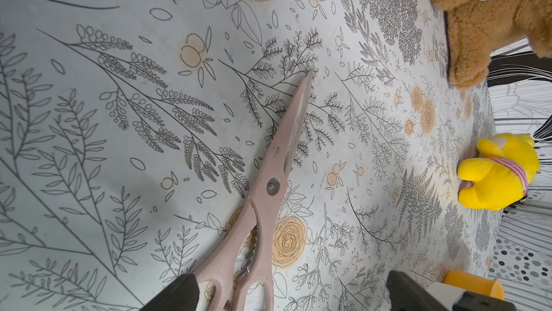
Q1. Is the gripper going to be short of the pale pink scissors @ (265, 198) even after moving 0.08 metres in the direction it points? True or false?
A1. false

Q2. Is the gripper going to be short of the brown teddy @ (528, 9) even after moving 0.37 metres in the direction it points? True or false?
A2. false

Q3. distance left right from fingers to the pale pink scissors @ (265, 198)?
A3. 0.6 inches left

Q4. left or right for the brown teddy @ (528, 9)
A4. right

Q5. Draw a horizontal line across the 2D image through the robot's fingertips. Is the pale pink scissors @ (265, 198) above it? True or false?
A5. true

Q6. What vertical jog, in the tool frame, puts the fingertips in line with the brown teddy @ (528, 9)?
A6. 5.1 inches up

